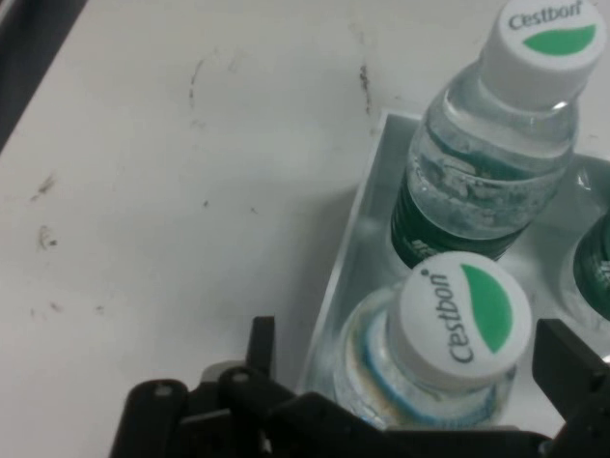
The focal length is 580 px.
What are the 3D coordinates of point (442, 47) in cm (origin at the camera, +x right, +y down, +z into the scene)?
(9.6, -12.7, 41.1)

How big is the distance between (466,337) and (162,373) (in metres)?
0.230

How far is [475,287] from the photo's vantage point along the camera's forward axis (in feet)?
0.463

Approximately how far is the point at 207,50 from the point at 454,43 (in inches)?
6.89

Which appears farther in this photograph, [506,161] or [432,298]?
[506,161]

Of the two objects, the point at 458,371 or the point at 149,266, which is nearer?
the point at 458,371

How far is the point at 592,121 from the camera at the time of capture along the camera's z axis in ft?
1.249

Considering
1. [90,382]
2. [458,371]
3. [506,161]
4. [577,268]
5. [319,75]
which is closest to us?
[458,371]

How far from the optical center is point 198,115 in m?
0.399

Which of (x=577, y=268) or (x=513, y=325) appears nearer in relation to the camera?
(x=513, y=325)

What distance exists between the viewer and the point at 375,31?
1.380 feet

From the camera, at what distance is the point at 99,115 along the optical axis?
40.3 cm

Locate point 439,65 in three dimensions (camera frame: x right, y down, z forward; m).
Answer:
(0.093, -0.113, 0.405)

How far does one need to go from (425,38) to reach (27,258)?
30.2cm

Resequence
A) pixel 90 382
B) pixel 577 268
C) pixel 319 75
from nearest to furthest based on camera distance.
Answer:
pixel 577 268
pixel 90 382
pixel 319 75

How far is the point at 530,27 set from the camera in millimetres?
171

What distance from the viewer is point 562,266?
1.059ft

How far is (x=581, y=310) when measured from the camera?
0.306 metres

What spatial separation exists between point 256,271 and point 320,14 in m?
0.205

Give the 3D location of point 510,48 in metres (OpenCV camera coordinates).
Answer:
(0.059, -0.052, 0.170)

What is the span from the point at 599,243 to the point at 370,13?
0.793 ft

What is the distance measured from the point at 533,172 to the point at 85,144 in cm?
29.5

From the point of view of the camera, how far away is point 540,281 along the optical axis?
33.4 centimetres
